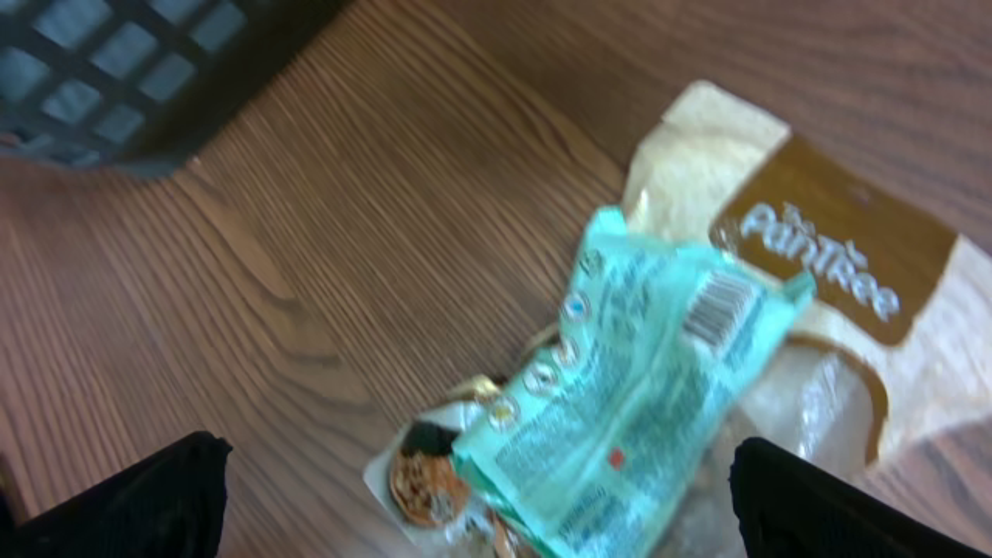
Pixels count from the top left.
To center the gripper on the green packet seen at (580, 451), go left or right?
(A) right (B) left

A

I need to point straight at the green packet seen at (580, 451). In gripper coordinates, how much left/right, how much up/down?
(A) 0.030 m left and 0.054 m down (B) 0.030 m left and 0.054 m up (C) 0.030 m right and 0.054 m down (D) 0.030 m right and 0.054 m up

C

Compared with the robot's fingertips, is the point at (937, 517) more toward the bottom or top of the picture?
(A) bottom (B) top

A

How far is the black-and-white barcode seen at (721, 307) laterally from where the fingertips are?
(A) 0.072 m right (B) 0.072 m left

A

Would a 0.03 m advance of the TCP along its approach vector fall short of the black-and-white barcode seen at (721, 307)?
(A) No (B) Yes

B

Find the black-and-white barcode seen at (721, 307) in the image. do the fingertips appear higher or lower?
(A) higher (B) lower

B

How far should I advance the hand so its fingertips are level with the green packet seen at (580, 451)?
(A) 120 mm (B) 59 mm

B

